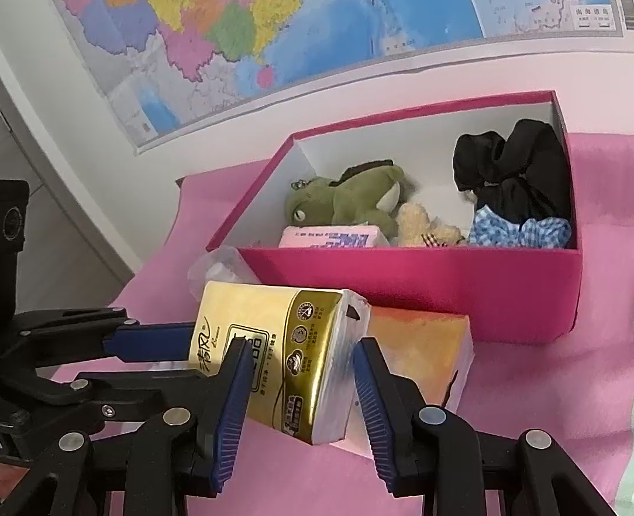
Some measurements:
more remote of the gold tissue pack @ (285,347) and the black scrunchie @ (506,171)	The black scrunchie.
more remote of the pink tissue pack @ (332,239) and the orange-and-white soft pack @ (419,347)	The pink tissue pack.
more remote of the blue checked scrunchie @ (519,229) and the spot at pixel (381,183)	The spot at pixel (381,183).
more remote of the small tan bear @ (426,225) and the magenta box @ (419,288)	The small tan bear.
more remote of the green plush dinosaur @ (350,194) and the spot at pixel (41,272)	The spot at pixel (41,272).
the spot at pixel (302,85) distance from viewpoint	0.396 metres.
